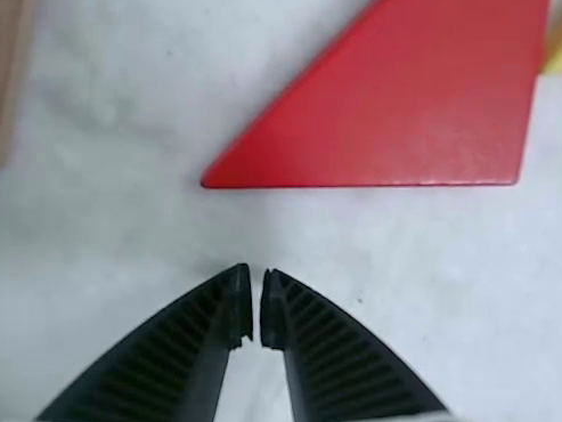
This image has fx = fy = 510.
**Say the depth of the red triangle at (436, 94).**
0.108 metres.

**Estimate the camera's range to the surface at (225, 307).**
0.110 metres.

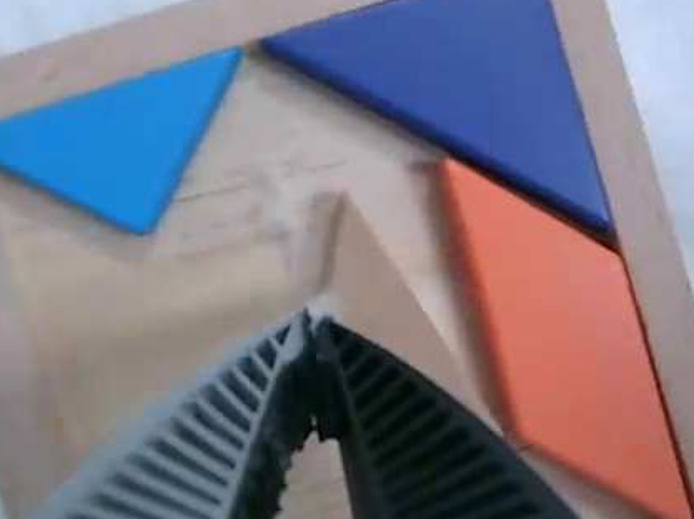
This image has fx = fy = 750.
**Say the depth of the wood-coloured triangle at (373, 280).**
0.131 metres.

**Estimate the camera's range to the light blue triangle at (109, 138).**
0.122 metres.

